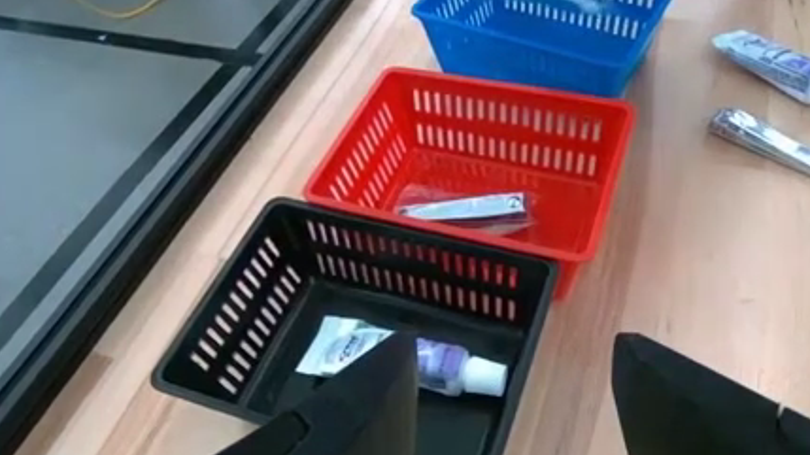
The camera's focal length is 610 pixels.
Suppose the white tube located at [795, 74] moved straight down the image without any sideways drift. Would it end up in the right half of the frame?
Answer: yes
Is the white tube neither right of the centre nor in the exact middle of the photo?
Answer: no
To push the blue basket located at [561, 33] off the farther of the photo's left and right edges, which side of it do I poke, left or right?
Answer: right
